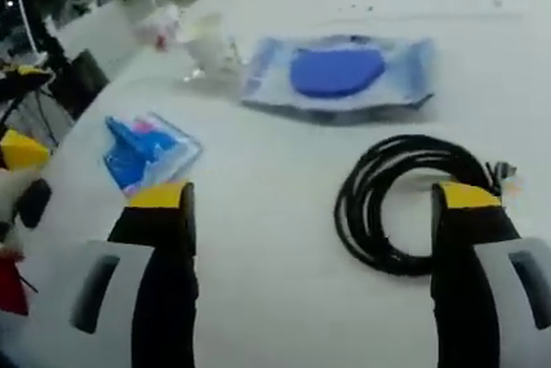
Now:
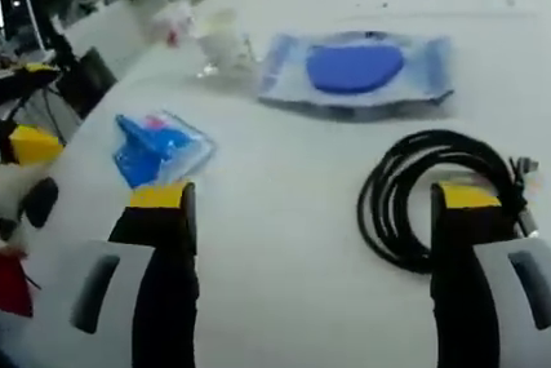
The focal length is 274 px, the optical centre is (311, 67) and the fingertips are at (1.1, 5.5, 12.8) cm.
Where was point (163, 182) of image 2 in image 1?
[150, 183]
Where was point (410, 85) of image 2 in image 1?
[392, 88]
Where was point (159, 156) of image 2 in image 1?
[145, 158]
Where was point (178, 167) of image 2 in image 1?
[165, 169]
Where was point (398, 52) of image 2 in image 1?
[379, 56]
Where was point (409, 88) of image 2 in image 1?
[390, 91]
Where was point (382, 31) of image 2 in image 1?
[366, 35]
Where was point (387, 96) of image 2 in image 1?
[368, 99]
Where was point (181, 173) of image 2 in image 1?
[168, 175]
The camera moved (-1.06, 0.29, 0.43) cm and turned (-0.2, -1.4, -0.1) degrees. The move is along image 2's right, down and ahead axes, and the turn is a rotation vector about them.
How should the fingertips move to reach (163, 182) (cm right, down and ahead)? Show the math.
Same point in image 1: (150, 183)
Lens distortion: too large to triangulate
Estimated depth ≈ 21.4 cm
Right of the camera ≈ -13.9 cm
Down from the camera ≈ 10.9 cm
From the fingertips = (right, down, depth) − fingertips = (-13.9, 10.9, 21.4) − (1.1, 5.5, 12.8) = (-15.0, 5.4, 8.6) cm
If I closed now, would that point be between the fingertips? no
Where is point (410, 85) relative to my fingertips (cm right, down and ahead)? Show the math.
Same point in image 1: (392, 88)
Lens distortion: too large to triangulate
Estimated depth ≈ 24.3 cm
Right of the camera ≈ 9.3 cm
Down from the camera ≈ 1.7 cm
From the fingertips = (right, down, depth) − fingertips = (9.3, 1.7, 24.3) − (1.1, 5.5, 12.8) = (8.2, -3.8, 11.5) cm
If I closed now, would that point be between the fingertips? no
